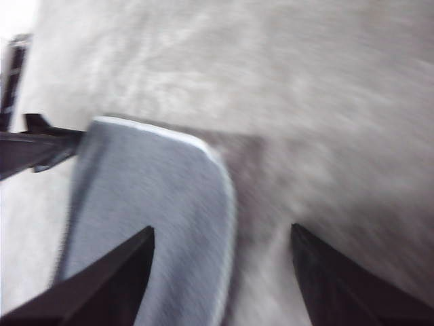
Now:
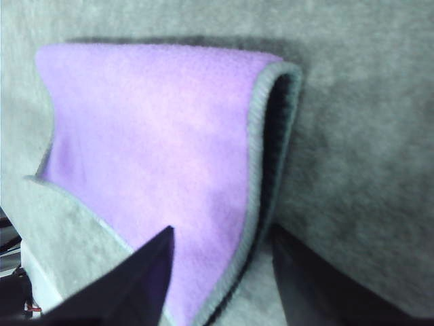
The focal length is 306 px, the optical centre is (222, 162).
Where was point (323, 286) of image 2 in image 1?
on the gripper
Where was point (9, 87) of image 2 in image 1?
[24, 222]
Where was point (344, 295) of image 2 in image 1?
on the gripper
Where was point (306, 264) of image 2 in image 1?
on the gripper
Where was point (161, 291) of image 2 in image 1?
on the gripper
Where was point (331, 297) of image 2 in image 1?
on the gripper
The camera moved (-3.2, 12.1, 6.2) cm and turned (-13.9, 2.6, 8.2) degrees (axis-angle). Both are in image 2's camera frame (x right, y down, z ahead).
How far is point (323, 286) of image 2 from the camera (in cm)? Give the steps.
Match in image 1: it moves with the camera, so can't triangulate
Depth by eye ≈ 7.9 cm
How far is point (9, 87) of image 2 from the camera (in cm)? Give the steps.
Match in image 1: (24, 222)
Lens distortion: small
With the camera's turn undone = (24, 222) rotated by (13.9, -2.6, -8.2) degrees = (15, 176)
Parallax in y = 176 - 87 = 89 px
Pixels from centre = 176 - 162 = 14 px
Depth = (focal length · move down - pixels from centre · move ahead) / parallax = (306 · 12.1 - 14 · 6.2) / 89 = (3702.6 - 86.8) / 89 = 3615.8 / 89 = 40.6 cm
